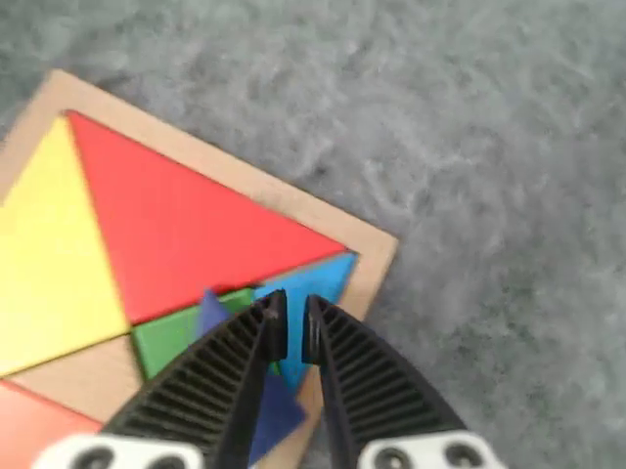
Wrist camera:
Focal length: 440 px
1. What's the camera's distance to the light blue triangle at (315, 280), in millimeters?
143
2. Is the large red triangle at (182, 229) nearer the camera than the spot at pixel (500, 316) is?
Yes
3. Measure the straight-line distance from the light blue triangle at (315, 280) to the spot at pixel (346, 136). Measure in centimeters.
5.5
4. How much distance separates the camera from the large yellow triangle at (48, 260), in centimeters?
13.1
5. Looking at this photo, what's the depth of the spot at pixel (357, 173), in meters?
0.160
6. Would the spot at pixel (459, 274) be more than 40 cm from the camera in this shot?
No
